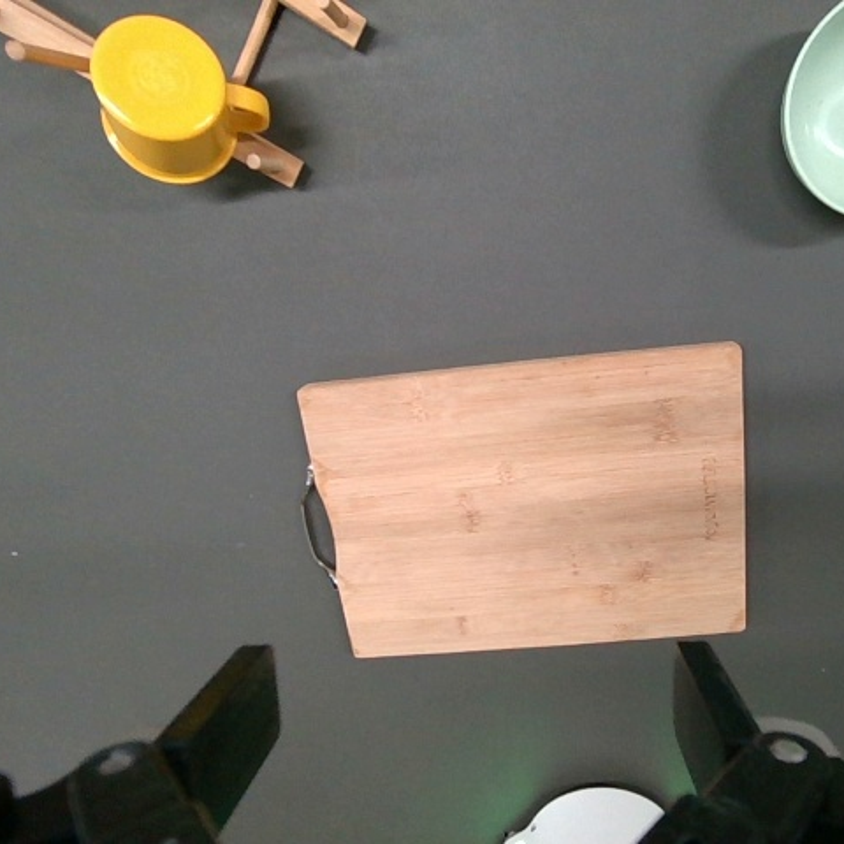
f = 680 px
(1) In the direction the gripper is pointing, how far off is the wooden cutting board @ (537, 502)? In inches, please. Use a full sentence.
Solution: Along where the gripper points, the separation between its tips and the wooden cutting board @ (537, 502) is 14.4 in.
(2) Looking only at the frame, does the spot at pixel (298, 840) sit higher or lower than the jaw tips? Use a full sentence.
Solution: In the frame, the spot at pixel (298, 840) appears lower than the jaw tips.
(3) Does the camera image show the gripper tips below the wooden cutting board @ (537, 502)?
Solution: Yes.
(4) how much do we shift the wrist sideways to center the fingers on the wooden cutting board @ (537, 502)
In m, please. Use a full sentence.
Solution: The arm's lateral step to align the jaws with the wooden cutting board @ (537, 502) is 0.023 m right.
